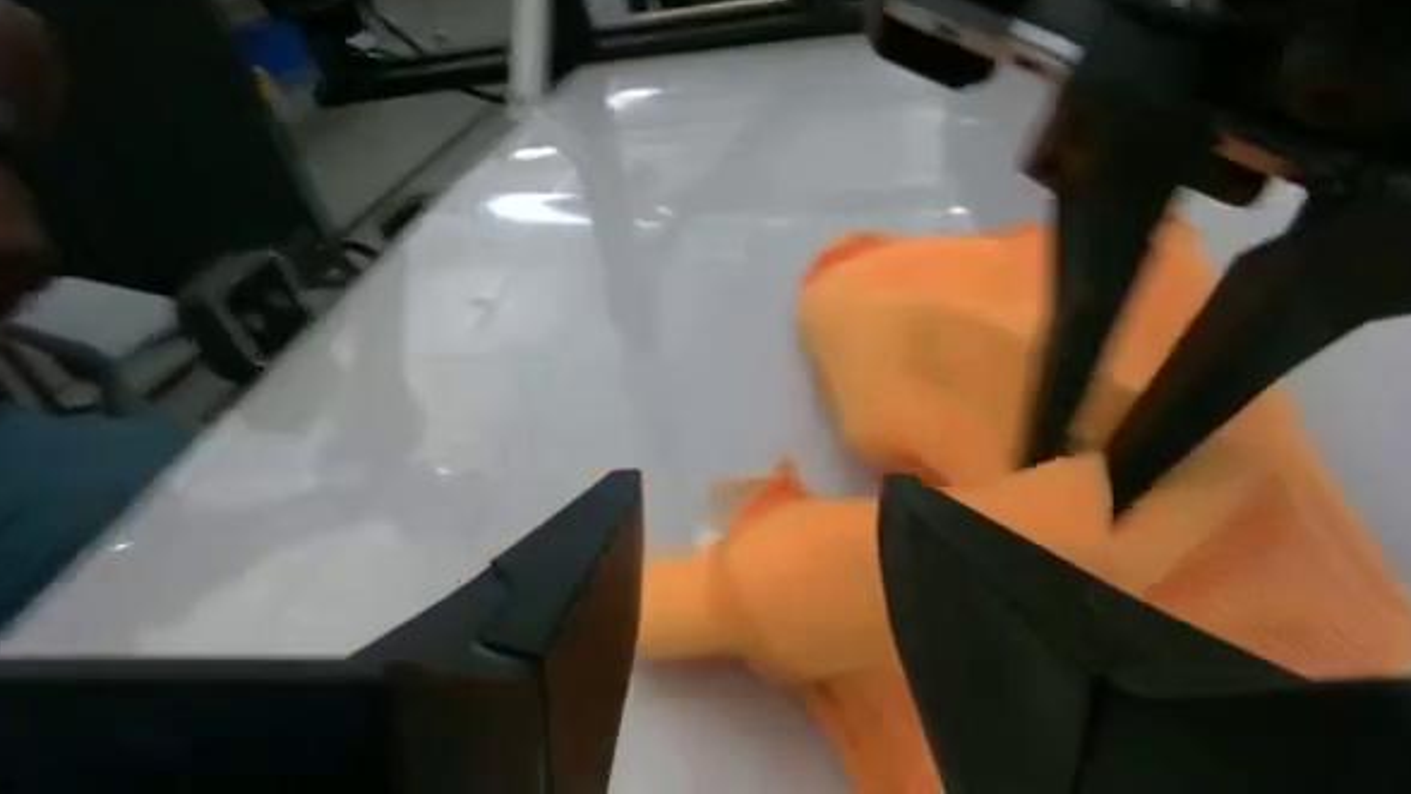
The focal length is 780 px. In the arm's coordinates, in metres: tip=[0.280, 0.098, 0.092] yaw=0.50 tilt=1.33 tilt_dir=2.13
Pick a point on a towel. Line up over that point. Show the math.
Towel: pixel (977, 420)
Where the gripper would land: below the picture
Error right in the picture ≈ 0.053 m
Error up in the picture ≈ 0.092 m
Picture right, in the arm's axes = (cos(yaw), sin(yaw)) = (cos(0.50), sin(0.50)) = (0.878, 0.479)
Picture up, in the arm's axes = (-sin(yaw), cos(yaw)) = (-0.479, 0.878)
Move = error right × picture right + error up × picture up = 0.053 × (0.878, 0.479) + 0.092 × (-0.479, 0.878) = (0.002, 0.106) m
New position = tip + move = (0.280, 0.098) + (0.002, 0.106) = (0.282, 0.204) m
Distance to move = √(0.002² + 0.106²) = 0.106 m
Lined up before moving (within 0.02 m)? 0.106 ≥ 0.02, so no
